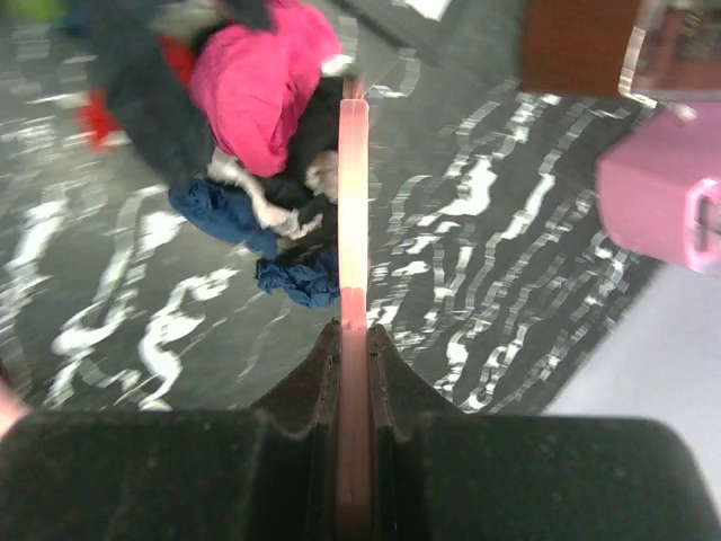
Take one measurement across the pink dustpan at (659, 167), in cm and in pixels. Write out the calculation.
True span: about 10.4 cm
Edge pixels: (659, 115), (659, 258)
Apparent span = 258 - 115 = 143 px
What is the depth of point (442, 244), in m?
0.298
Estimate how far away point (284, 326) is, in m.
0.281
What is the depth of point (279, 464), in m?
0.034
